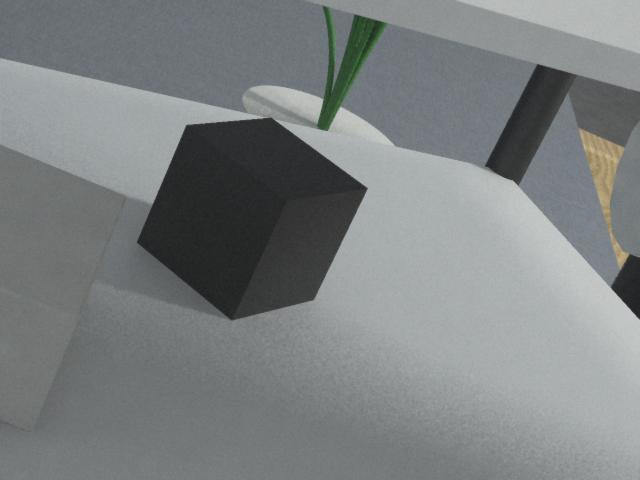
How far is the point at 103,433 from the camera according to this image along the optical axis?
43.9 centimetres

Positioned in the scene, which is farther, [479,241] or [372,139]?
[372,139]

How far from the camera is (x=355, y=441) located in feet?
1.611

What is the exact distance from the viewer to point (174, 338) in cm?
50.0

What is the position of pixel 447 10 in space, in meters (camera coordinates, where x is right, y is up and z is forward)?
(0.026, 0.046, 0.321)

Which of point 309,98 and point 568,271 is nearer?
point 568,271

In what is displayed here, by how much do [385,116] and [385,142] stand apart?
34.2 cm

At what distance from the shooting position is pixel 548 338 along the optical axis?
0.619m

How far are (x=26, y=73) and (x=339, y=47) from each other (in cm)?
81.4

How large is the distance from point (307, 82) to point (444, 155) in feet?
0.420

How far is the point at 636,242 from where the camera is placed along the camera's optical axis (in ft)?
2.800

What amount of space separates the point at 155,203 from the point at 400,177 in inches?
7.44

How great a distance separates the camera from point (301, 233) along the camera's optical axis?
20.74 inches

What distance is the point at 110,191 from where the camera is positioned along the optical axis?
0.482 metres

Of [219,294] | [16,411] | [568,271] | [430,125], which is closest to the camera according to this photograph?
[16,411]

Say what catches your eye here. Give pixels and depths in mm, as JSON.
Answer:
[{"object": "block", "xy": [250, 215], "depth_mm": 516}]

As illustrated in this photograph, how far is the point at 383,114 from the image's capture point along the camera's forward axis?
1.319 metres

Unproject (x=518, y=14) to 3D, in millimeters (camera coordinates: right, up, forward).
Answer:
(41, 47, 331)
